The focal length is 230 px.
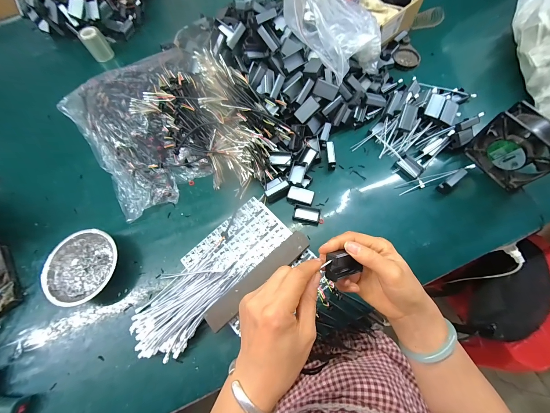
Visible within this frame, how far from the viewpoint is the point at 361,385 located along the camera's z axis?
37.6 cm

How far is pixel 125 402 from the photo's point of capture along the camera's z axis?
1.200 ft

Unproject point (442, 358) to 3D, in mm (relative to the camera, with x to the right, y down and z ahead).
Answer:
(199, 180, 275)

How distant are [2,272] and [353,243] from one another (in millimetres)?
638

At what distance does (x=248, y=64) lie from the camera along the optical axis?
478 millimetres

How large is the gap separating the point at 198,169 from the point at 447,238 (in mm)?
518

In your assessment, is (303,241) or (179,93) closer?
(303,241)

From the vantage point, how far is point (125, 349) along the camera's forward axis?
0.392 meters

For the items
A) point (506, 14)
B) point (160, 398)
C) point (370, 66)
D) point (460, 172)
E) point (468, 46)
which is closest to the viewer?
point (160, 398)

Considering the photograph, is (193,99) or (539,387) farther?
(539,387)

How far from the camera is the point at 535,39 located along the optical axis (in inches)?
19.55

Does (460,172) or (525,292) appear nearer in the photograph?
(460,172)

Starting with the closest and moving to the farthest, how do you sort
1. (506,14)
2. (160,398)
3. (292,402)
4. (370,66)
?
1. (160,398)
2. (292,402)
3. (370,66)
4. (506,14)

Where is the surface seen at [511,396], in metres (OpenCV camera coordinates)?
(0.927, 0.742, 0.904)

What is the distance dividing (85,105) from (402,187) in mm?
698

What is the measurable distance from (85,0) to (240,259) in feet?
2.544

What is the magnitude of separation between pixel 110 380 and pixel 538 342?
0.920 metres

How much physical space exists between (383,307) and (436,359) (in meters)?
0.084

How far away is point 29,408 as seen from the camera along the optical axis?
0.363 metres

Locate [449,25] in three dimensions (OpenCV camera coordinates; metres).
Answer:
(0.665, -0.688, 0.881)

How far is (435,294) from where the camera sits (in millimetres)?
698

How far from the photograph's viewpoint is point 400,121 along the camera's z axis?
488 millimetres

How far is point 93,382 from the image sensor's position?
37.6 cm
